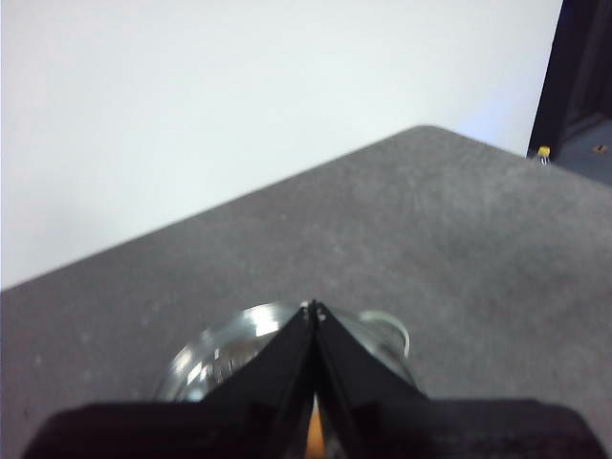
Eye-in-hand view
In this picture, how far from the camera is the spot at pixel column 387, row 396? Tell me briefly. About 78 mm from the camera.
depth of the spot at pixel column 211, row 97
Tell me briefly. About 802 mm from the camera.
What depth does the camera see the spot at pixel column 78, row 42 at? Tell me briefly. 633 mm.
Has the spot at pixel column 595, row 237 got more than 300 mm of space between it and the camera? Yes.
